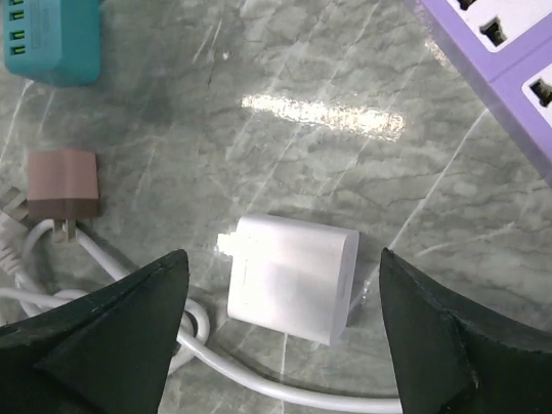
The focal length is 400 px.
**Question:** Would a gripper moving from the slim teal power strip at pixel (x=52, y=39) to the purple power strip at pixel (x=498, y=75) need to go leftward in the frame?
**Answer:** No

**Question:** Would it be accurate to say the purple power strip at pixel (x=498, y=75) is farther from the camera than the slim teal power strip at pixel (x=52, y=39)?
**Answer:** No

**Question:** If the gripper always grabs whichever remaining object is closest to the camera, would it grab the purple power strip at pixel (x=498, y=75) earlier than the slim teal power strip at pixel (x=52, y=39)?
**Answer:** Yes

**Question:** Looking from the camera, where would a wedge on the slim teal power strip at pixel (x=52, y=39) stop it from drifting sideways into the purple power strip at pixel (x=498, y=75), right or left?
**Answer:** Right

